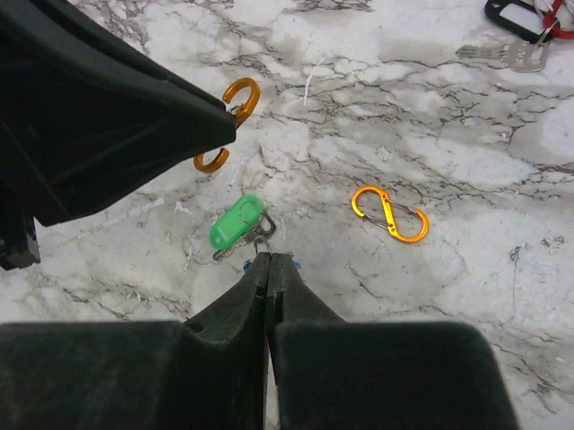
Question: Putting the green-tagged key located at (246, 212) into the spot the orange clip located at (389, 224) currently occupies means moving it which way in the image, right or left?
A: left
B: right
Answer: B

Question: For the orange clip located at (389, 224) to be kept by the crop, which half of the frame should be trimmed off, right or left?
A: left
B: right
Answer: A

